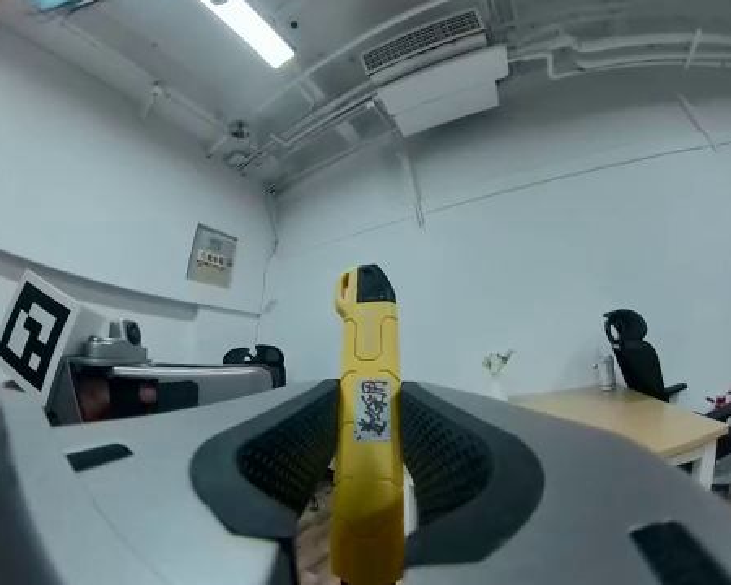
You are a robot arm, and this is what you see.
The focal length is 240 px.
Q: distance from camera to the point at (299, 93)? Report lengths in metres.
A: 1.79 meters
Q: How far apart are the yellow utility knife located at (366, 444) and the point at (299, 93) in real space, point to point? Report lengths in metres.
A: 2.60 meters
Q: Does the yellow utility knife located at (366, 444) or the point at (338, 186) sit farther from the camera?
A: the point at (338, 186)
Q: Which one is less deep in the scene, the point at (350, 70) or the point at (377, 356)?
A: the point at (377, 356)
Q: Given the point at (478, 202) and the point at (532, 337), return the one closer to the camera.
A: the point at (532, 337)
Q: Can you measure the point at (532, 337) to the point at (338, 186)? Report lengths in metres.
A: 2.23 meters
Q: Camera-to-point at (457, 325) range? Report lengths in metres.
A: 1.59 meters
